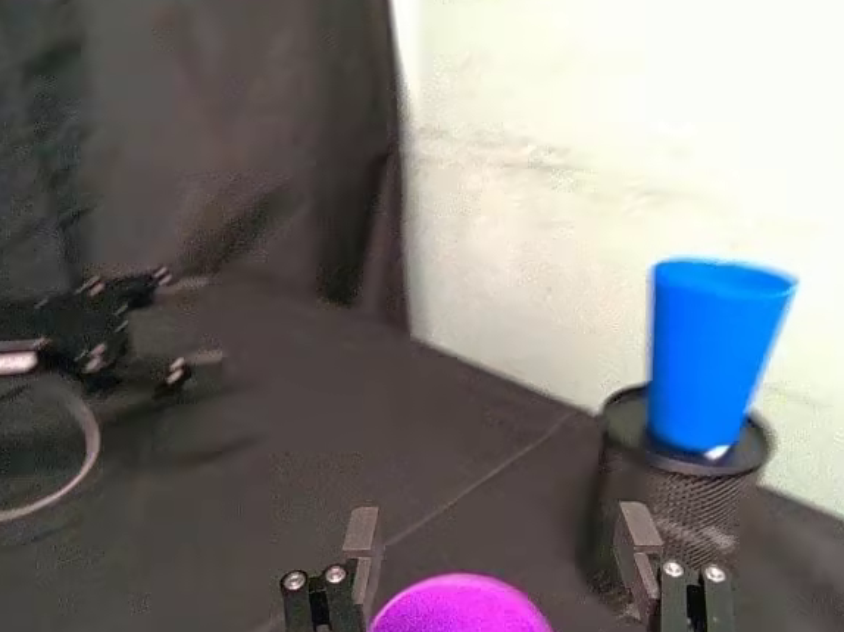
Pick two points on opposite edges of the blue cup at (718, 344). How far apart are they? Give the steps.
Physical size ~ 9.5 cm
Opposite edges: (710, 449), (726, 262)
Size in the image = sqrt((726 - 710)**2 + (449 - 262)**2) = 188 px
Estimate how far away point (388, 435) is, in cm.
45.5
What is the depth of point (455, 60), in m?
0.849
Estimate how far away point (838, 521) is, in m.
0.374
